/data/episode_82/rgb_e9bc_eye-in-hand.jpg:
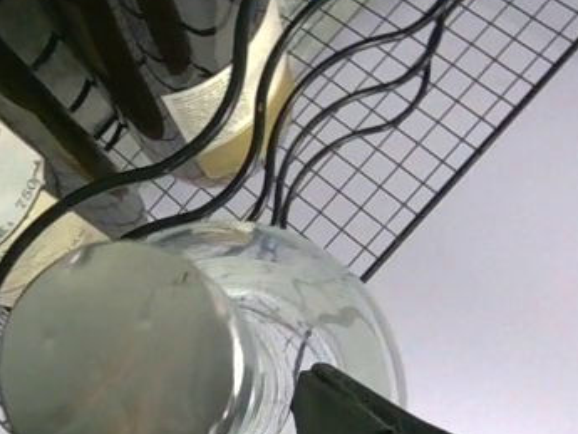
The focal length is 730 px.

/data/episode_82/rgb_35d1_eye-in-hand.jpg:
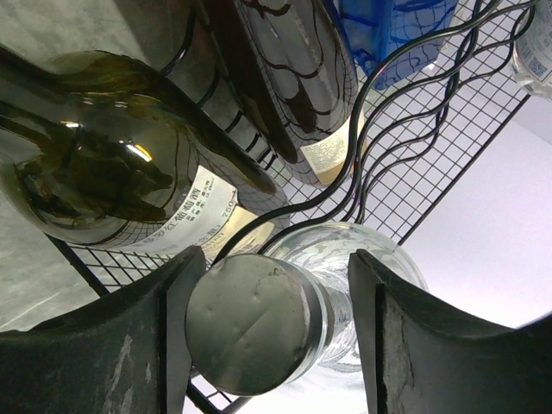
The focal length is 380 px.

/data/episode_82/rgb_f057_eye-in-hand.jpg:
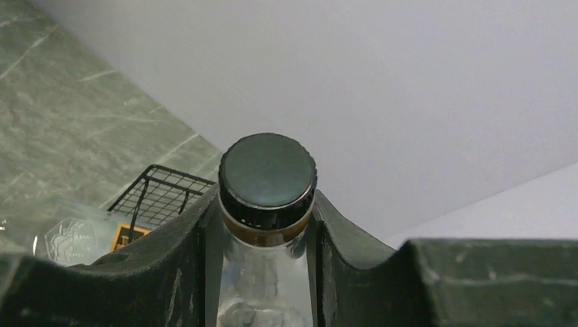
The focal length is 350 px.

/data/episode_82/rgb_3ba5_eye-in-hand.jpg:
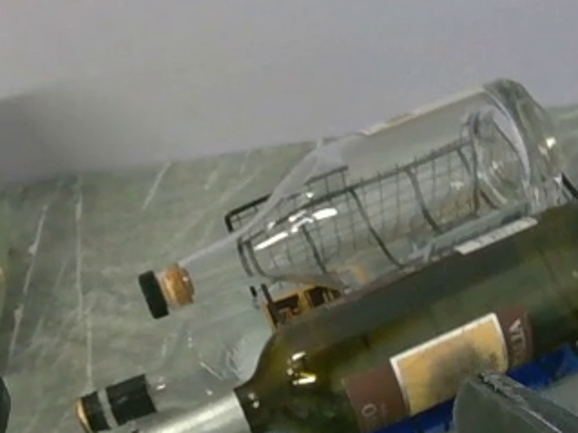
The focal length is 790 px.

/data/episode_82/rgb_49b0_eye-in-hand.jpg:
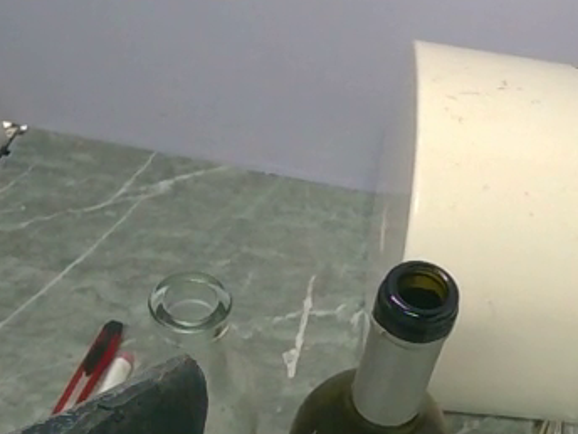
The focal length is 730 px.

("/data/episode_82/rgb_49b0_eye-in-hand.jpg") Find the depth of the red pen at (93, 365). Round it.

~54 cm

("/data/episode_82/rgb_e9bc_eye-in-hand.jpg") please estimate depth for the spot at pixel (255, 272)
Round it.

~18 cm

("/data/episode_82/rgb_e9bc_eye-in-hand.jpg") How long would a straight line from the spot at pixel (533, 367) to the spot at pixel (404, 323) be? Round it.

~9 cm

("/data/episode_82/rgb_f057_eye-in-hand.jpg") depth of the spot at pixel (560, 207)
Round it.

~46 cm

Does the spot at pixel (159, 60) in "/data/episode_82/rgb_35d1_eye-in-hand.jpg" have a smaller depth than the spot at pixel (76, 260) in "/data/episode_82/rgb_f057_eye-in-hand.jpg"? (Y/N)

Y

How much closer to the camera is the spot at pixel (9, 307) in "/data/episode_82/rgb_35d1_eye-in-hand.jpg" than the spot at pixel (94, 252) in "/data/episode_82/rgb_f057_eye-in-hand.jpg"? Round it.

6 cm

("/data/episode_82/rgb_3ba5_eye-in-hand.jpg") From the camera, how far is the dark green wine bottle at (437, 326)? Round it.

~40 cm

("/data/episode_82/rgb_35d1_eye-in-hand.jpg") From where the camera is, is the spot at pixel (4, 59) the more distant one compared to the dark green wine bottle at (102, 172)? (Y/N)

N

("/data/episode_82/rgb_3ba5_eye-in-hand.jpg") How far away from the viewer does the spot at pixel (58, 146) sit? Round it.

~77 cm

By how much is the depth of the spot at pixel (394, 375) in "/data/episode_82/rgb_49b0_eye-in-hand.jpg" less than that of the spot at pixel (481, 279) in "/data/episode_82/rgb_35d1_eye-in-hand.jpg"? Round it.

19 cm

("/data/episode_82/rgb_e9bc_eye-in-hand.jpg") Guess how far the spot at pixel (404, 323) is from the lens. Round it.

~51 cm

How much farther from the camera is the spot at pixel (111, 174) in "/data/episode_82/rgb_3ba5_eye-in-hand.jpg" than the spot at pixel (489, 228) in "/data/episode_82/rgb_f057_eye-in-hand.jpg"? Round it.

26 cm

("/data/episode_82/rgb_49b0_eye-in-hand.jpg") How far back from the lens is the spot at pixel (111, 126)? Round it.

~72 cm

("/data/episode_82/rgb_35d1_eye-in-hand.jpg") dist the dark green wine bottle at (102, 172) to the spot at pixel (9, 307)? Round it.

~18 cm

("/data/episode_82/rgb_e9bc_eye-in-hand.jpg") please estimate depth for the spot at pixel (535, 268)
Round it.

~55 cm

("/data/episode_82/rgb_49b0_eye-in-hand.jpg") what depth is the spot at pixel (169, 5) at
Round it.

~64 cm

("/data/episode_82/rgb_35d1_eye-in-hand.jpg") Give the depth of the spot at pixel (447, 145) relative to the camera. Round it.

~54 cm

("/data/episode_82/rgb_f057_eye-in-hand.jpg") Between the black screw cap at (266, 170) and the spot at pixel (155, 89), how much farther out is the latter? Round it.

~42 cm

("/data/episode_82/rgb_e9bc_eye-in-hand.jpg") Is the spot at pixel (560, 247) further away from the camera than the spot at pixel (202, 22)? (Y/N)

Y

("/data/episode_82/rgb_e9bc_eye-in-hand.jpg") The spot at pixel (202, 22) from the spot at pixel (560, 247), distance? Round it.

~40 cm

